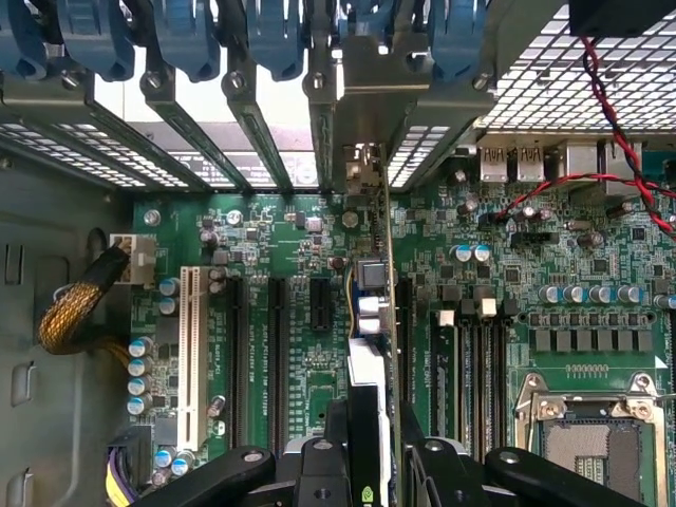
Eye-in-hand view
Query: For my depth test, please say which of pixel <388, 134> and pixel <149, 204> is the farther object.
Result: pixel <149, 204>
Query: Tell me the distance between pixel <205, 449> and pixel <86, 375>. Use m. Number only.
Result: 0.067
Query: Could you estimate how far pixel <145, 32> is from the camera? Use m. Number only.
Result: 0.099
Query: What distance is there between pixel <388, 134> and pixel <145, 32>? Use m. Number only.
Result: 0.072
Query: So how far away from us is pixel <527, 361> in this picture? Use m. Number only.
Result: 0.210
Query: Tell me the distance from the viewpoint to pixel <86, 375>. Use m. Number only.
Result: 0.183
